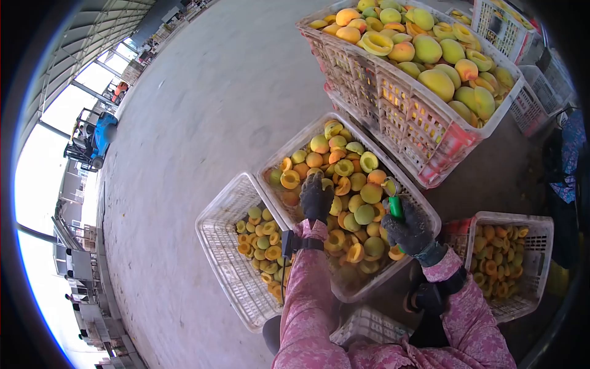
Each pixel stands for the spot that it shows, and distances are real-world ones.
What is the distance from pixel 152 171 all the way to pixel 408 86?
2.235 metres

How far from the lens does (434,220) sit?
1.419 feet

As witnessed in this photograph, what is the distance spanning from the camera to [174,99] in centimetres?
179.1

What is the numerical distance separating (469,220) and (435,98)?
0.404 m

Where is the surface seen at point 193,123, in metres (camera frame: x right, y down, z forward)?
(-0.992, -0.602, 1.413)

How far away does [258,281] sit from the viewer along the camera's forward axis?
0.798 metres

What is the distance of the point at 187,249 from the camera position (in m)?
1.078

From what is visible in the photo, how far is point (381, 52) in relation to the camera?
24.3 centimetres

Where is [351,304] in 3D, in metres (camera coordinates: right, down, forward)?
(0.206, 0.494, 0.694)

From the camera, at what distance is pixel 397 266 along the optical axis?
0.451m

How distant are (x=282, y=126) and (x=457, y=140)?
0.911 m

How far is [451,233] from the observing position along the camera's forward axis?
51.9cm

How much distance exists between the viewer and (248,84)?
49.26 inches

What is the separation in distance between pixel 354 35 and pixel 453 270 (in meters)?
0.484

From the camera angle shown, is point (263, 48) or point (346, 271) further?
point (263, 48)

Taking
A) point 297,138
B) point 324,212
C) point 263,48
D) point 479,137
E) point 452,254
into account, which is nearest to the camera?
point 479,137

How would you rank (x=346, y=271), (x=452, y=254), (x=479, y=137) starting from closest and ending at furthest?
(x=479, y=137) < (x=452, y=254) < (x=346, y=271)

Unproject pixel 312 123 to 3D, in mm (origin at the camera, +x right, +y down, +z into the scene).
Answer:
(32, -233, 626)

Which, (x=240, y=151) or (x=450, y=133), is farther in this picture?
(x=240, y=151)

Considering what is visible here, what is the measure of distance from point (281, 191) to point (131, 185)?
2671 mm

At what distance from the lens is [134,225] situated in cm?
155.0

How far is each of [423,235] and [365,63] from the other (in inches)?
12.77

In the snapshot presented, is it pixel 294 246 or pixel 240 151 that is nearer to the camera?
pixel 294 246
